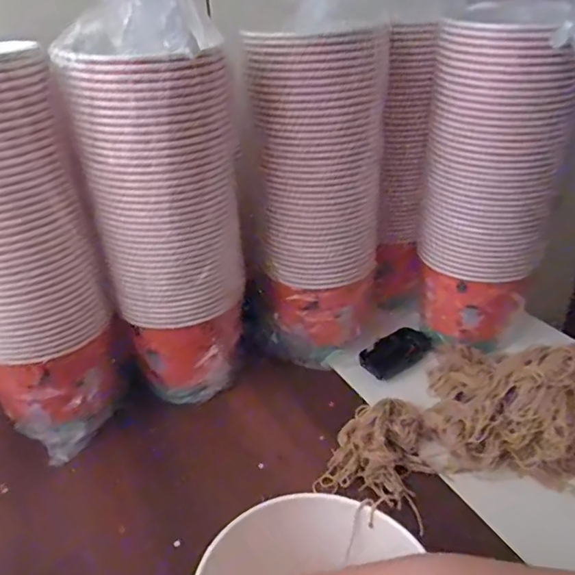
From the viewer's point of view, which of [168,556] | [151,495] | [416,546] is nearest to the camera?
[416,546]

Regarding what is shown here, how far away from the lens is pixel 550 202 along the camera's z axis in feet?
2.254

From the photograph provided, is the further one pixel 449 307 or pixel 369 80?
pixel 449 307

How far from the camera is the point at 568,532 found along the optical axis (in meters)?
0.564

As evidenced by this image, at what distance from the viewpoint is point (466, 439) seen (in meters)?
0.596

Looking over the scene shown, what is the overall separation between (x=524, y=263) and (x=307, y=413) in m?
0.369

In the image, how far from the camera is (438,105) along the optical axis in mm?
657

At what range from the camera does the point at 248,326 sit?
716 millimetres

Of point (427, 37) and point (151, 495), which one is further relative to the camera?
point (427, 37)

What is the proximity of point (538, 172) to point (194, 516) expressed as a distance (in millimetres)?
584

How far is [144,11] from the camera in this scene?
420 millimetres

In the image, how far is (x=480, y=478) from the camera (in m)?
0.581

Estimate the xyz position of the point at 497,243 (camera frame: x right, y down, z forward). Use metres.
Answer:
(0.295, -0.062, 0.735)

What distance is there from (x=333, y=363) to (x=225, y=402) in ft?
0.562

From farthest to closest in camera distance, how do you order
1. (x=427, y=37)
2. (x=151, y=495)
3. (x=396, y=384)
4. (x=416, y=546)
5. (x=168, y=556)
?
(x=396, y=384) > (x=427, y=37) > (x=151, y=495) > (x=168, y=556) > (x=416, y=546)

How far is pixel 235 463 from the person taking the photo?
61.5cm

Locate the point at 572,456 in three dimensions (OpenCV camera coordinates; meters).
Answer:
(0.317, 0.189, 0.582)

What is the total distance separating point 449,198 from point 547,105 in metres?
0.168

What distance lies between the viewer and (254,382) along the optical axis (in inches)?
27.47

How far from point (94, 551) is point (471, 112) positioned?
65.0cm

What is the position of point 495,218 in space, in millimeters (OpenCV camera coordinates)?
(286, -95, 719)

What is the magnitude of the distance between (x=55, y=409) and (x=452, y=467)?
0.471 meters

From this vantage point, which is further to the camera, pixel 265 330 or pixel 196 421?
pixel 265 330
